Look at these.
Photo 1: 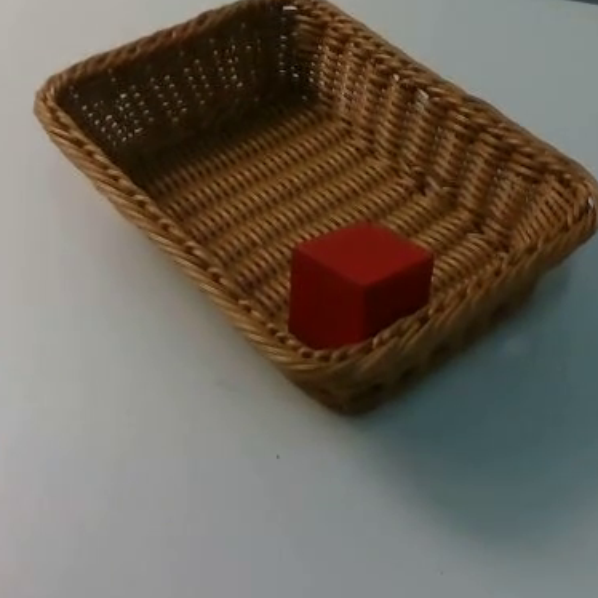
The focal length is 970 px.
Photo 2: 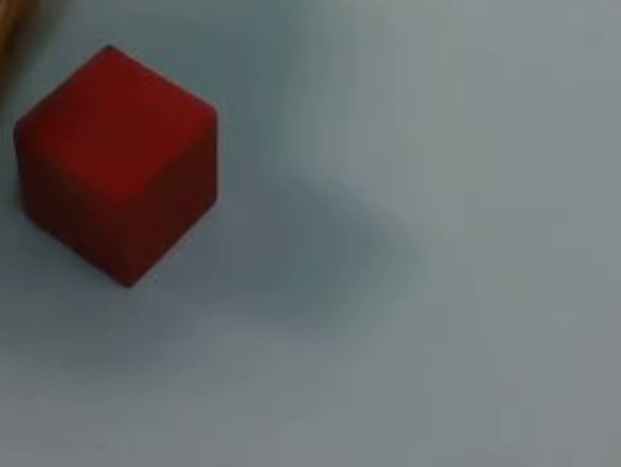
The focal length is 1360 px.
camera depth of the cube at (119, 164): 431 mm
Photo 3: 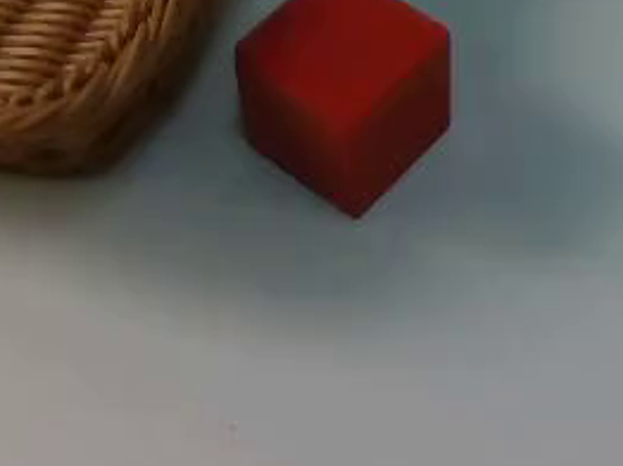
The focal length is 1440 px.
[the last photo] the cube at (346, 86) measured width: 69 mm
